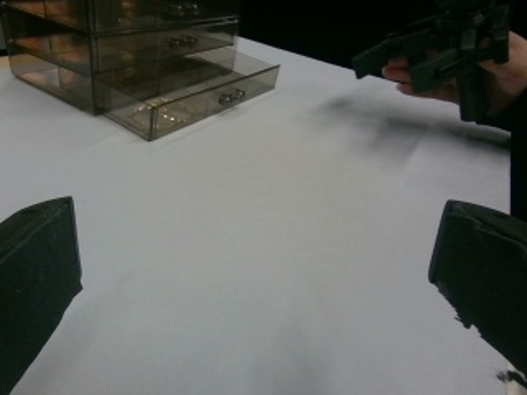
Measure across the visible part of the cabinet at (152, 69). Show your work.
Real size ≈ 29.5 cm
Endpoints: (12, 69), (277, 69)
Size in the image = 277 - 12 = 265 px
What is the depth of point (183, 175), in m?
0.271
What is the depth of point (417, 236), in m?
0.247
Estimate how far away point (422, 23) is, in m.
0.381
